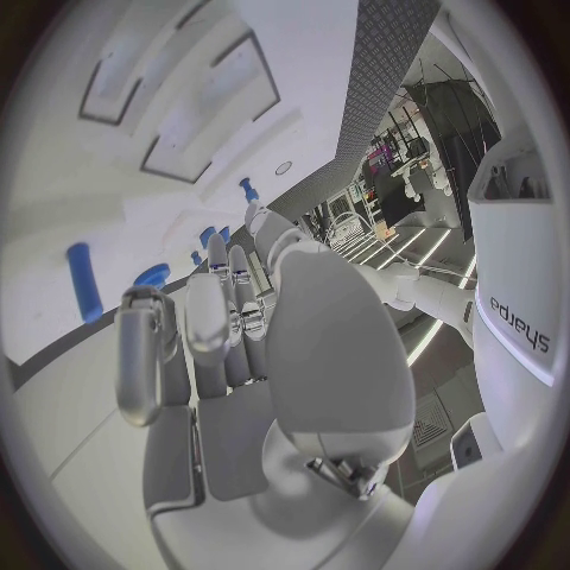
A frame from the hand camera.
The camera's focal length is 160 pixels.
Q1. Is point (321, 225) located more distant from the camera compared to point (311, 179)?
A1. yes

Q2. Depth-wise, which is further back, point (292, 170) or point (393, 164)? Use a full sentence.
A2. Between point (292, 170) and point (393, 164), the more distant from the lens is point (393, 164).

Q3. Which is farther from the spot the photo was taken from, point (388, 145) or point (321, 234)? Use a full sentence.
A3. Between point (321, 234) and point (388, 145), the one that lies farther from the camera is point (388, 145).

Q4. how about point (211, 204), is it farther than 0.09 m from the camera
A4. yes

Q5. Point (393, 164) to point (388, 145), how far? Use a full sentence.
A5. distance from point (393, 164) to point (388, 145) is roughly 0.285 m

